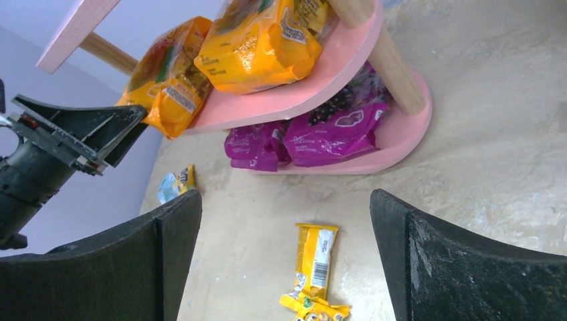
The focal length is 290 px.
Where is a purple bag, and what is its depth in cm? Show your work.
Pixel: (321, 144)
Endpoints: (284, 144), (374, 130)
Span in pixels = √((374 − 284)² + (144 − 130)²) = 91 px
True span ≈ 12.1 cm
Distance from the camera = focal length × true span / span in pixels = 290 × 12.1 / 91 = 38.6 cm
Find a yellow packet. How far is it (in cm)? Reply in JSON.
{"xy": [261, 50], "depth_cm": 22.6}
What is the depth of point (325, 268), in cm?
38.8
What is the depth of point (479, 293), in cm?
6.5
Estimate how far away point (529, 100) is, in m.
0.325
